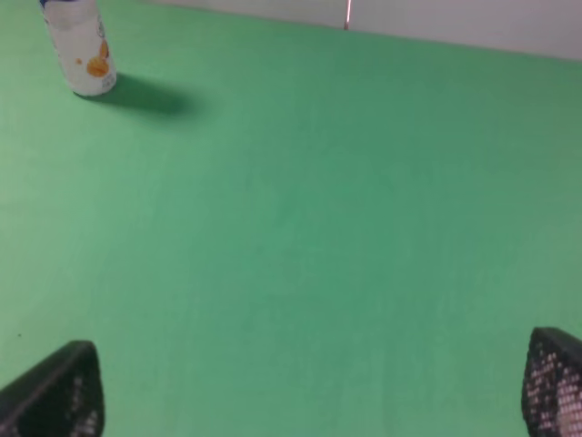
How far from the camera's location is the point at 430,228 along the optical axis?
466 millimetres

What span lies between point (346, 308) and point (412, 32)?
367mm

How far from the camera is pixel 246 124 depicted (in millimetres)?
546

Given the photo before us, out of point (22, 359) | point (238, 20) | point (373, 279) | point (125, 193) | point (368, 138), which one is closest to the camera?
point (22, 359)

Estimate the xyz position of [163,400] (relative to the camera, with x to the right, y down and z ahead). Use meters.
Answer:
(-0.086, 0.119, 0.369)

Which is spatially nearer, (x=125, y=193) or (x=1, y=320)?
(x=1, y=320)

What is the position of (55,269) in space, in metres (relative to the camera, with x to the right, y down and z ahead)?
(-0.184, 0.039, 0.433)

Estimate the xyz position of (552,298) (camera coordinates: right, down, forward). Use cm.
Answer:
(19.7, 6.0, 42.5)

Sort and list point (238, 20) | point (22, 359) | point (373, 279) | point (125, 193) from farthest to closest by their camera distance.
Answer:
point (238, 20) > point (125, 193) > point (373, 279) > point (22, 359)

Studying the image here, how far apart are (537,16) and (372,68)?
18.1cm

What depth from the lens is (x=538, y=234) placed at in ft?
1.525

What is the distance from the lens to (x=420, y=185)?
1.634 ft

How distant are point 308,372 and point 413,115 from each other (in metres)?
0.296

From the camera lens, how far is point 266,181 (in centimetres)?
49.8

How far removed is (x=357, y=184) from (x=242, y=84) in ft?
0.594

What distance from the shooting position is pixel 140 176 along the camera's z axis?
49.9 centimetres

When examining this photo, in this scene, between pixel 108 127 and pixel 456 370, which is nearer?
pixel 456 370

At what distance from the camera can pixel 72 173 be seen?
1.636ft

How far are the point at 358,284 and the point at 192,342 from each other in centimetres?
13.2

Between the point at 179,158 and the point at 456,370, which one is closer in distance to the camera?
the point at 456,370

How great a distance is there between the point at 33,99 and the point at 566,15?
555 millimetres

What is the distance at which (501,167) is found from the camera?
51.5cm

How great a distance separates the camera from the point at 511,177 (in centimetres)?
50.6
